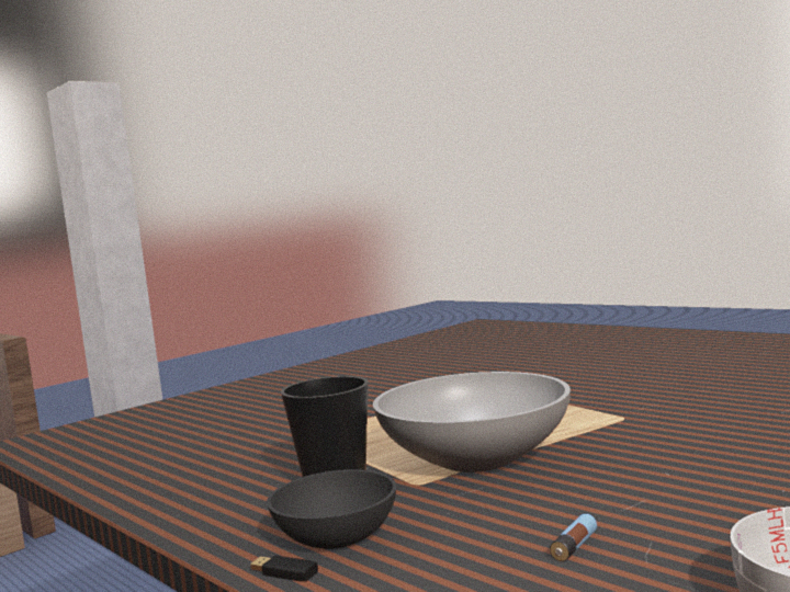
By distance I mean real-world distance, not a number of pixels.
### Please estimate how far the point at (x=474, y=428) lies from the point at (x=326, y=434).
12.9 cm

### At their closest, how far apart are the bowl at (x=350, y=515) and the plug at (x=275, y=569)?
1.5 cm

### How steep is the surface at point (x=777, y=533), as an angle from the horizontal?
86°

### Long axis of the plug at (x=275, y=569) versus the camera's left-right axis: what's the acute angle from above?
28°

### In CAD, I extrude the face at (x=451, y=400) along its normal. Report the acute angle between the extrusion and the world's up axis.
56°

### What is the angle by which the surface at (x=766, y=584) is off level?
88°

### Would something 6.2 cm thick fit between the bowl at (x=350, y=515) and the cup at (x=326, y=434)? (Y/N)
N

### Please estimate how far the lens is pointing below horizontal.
6°

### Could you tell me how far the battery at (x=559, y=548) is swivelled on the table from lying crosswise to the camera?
55°

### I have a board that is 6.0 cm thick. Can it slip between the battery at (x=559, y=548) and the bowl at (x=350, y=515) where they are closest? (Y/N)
Y

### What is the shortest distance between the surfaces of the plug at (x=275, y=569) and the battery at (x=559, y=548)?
16.0 cm

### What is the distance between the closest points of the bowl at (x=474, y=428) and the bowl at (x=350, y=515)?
5.4 cm

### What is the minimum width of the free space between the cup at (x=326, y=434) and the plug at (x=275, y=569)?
12.9 cm

